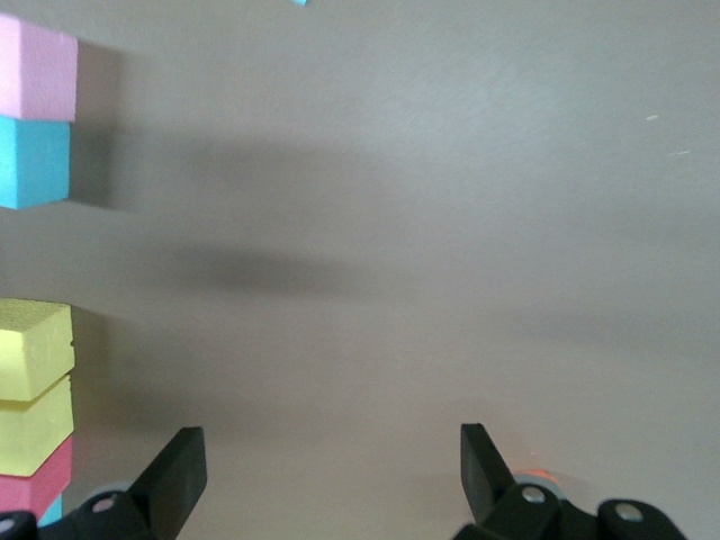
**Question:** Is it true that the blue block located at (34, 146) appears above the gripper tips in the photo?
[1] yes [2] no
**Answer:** 1

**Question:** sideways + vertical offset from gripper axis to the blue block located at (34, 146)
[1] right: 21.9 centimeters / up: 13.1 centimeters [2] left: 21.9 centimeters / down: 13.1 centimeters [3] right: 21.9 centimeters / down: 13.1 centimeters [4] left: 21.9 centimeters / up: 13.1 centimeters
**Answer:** 4

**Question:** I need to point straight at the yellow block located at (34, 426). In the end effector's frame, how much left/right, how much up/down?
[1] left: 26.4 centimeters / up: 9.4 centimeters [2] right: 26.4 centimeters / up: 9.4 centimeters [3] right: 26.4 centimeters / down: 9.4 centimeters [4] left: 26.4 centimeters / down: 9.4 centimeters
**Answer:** 4

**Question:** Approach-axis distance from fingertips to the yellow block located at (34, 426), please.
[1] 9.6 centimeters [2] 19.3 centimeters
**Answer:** 2

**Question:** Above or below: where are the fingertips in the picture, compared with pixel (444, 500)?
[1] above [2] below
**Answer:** 1

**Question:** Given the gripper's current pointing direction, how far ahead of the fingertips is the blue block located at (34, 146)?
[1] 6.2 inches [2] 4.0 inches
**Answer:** 1

